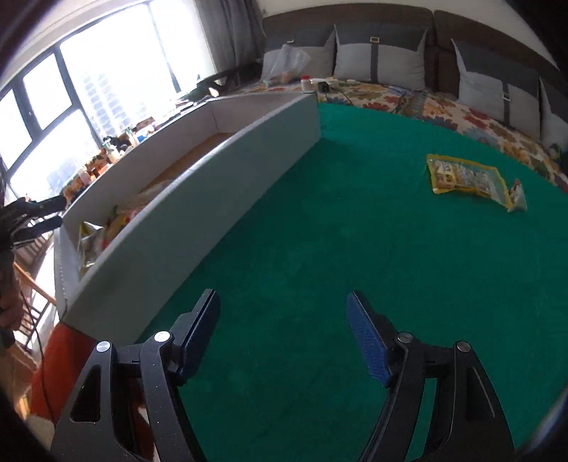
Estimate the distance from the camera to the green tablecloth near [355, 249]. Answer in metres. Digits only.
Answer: 0.223
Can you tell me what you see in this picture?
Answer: I see my dark gripper fingers over a dark green surface, with a long, pale open-topped box on the left, a small packet and another little item at the far right, and grey cushions along a couch behind.
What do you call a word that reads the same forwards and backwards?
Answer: A palindrome
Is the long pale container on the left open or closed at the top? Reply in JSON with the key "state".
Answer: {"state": "open"}
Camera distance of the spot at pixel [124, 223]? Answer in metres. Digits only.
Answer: 0.342
